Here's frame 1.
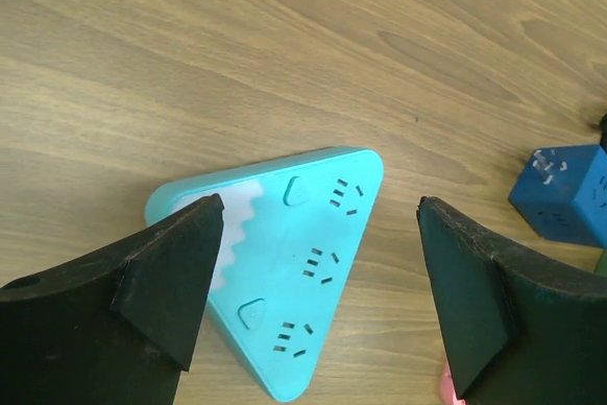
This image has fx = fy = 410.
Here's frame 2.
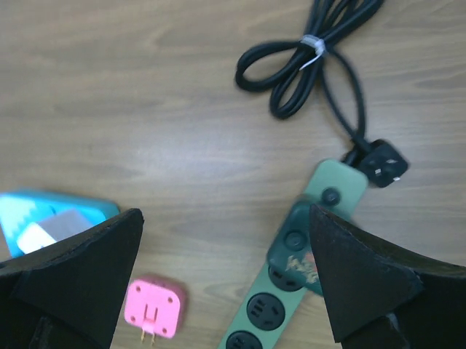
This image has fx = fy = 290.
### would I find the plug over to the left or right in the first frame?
right

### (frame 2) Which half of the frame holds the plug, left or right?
right

